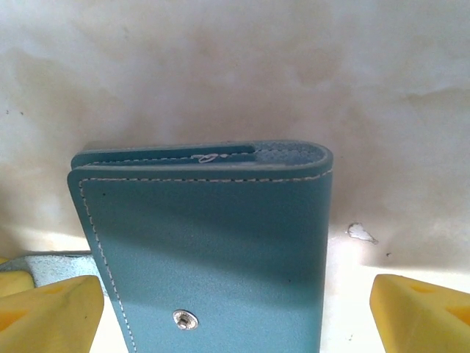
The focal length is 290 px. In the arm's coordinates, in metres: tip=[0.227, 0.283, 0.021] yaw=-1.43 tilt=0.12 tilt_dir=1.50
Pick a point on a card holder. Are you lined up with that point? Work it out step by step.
Card holder: pixel (206, 234)
Where the gripper would land: (237, 288)
Gap right in the image ≈ -0.008 m
Gap up in the image ≈ 0.025 m
Image right, in the arm's axes = (cos(yaw), sin(yaw)) = (cos(-1.43), sin(-1.43)) = (0.140, -0.990)
Image up, in the arm's axes = (-sin(yaw), cos(yaw)) = (0.990, 0.140)
Move = gap right × image right + gap up × image up = -0.008 × (0.140, -0.990) + 0.025 × (0.990, 0.140) = (0.024, 0.011) m
Target = tip + move = (0.227, 0.283) + (0.024, 0.011) = (0.251, 0.294) m
Distance to move = √(0.024² + 0.011²) = 0.026 m
Lined up (within 0.02 m)? 0.026 ≥ 0.02, so no
